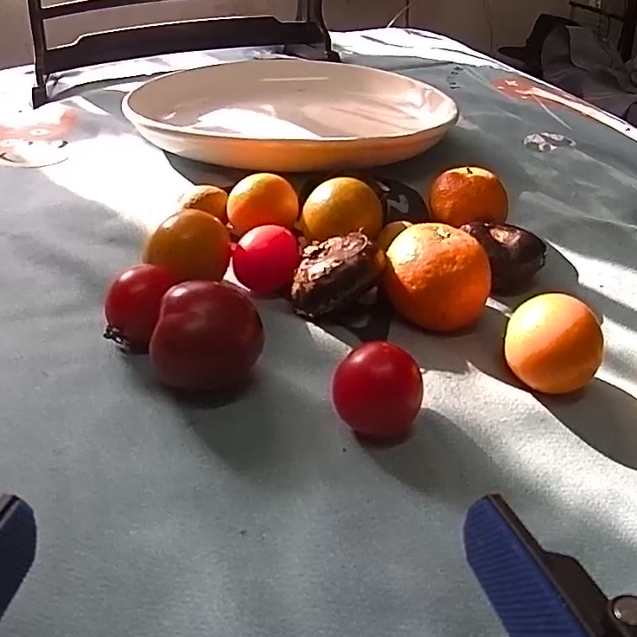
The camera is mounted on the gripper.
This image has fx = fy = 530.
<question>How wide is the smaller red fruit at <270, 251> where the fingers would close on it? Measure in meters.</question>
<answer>That'd be about 0.029 m.</answer>
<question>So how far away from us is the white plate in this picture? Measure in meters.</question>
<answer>Roughly 0.409 m.</answer>
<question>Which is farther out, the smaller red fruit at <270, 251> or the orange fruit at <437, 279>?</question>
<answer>I think the smaller red fruit.</answer>
